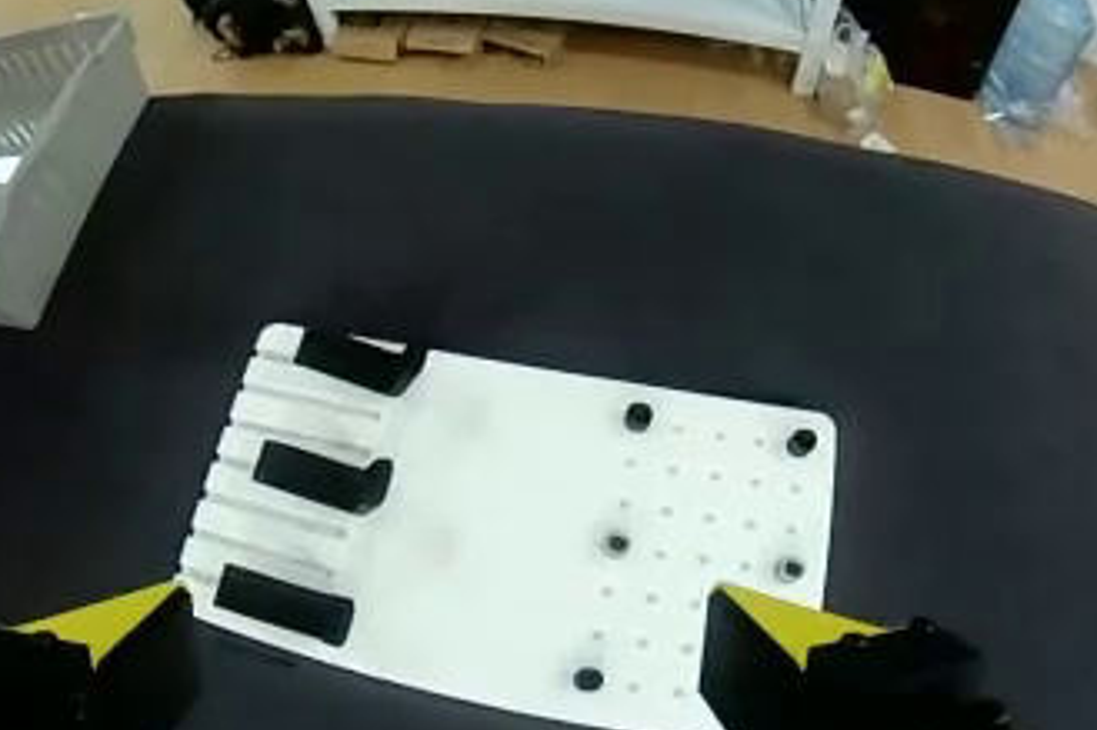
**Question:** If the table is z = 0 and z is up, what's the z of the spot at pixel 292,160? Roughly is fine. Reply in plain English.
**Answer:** Its height is 0 inches.

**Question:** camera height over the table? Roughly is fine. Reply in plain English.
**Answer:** The camera is at 12 inches.

